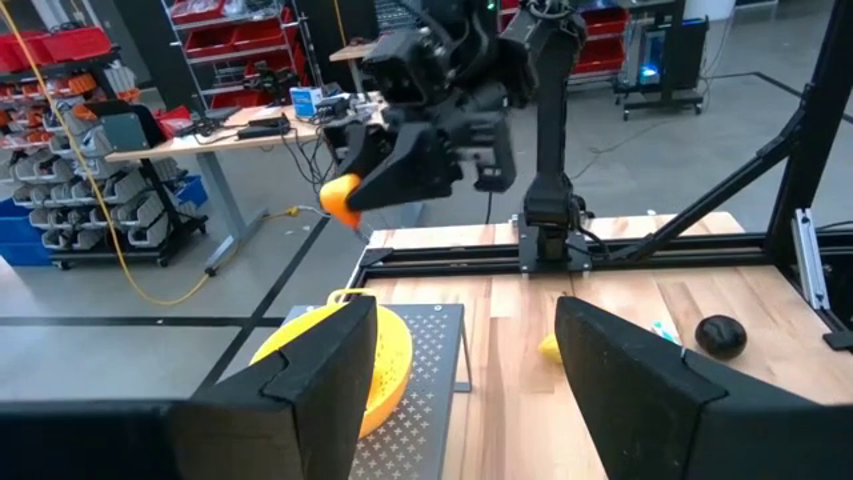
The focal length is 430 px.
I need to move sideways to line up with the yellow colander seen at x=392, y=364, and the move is 43 mm to the left.
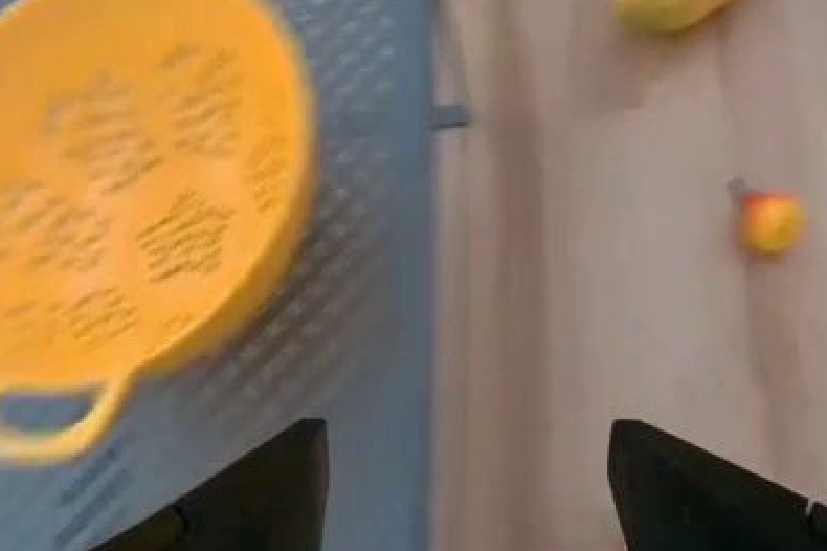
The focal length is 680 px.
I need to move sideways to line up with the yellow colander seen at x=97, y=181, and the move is 139 mm to the left.
